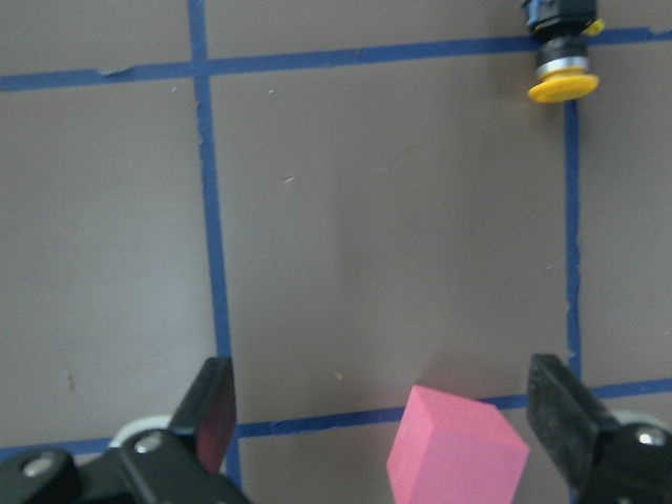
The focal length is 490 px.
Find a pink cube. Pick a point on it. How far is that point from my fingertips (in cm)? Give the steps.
Where the fingertips would meet: at (379, 369), depth ≈ 15.9 cm
Pink cube: at (456, 454), depth ≈ 27.7 cm
Ahead = object depth - fingertip depth = 27.7 - 15.9 = 11.8 cm
Right of the fingertips ≈ 5.2 cm
Down from the fingertips ≈ 7.6 cm
Straight-line distance = √(ahead² + right² + down²) = √(11.8² + 5.2² + 7.6²) = 15.0 cm
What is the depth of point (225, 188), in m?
0.316
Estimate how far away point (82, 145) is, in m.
0.309
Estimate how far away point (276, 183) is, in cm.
31.8
